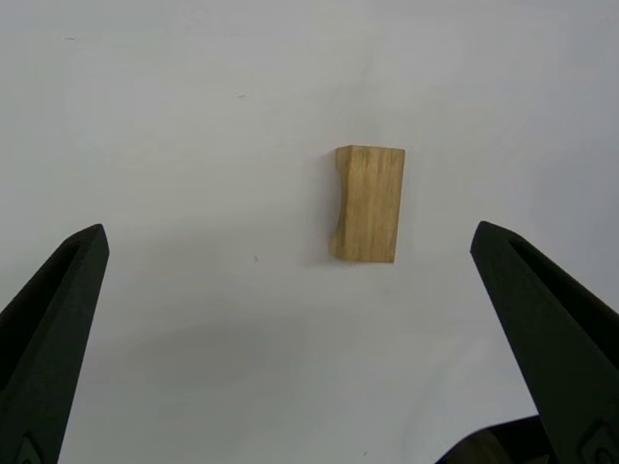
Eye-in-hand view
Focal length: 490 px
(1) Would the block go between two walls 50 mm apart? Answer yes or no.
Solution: yes
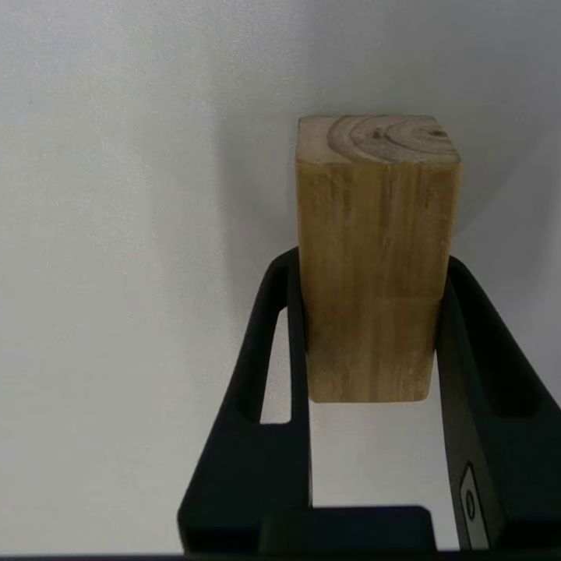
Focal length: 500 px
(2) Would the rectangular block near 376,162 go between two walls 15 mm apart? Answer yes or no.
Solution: no
